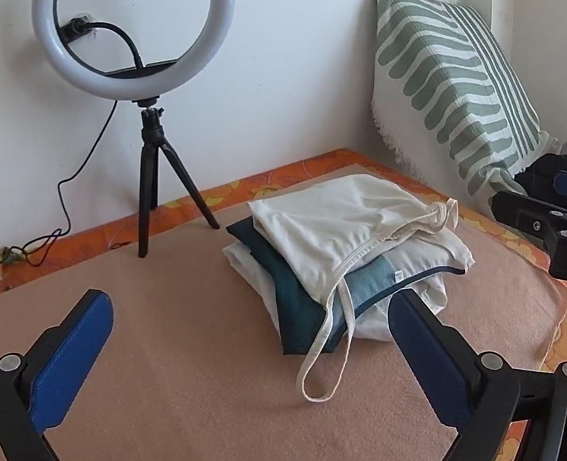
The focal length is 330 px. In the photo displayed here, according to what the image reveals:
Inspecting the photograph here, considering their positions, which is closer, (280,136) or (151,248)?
(151,248)

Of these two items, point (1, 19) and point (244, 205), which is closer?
point (1, 19)

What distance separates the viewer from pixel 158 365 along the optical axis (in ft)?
1.008

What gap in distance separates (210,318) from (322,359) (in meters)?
0.135

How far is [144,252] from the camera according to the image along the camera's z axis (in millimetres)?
445

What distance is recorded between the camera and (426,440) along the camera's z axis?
24.1cm

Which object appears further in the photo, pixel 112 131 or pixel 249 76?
pixel 249 76

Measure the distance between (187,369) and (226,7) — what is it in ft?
1.305

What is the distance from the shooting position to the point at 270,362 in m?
0.320

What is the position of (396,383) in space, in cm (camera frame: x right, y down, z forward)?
(11.6, 15.6, 29.5)

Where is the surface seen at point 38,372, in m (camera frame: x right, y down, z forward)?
(-0.059, 0.038, 0.059)

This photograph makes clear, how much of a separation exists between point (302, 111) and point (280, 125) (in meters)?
0.061

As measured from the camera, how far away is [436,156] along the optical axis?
25.51 inches

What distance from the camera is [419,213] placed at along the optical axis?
42.5 cm

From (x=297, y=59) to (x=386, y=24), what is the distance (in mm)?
239

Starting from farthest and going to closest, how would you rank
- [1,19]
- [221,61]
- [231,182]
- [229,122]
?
[231,182], [229,122], [221,61], [1,19]

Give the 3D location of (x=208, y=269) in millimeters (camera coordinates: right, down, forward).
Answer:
(-99, 54, 430)

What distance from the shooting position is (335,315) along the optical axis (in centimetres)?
31.4

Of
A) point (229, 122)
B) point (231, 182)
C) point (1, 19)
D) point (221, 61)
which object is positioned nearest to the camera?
point (1, 19)

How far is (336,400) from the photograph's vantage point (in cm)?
28.4

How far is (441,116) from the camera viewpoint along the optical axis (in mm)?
612

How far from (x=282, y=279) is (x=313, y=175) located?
14.66 inches

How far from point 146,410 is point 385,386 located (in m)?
0.232
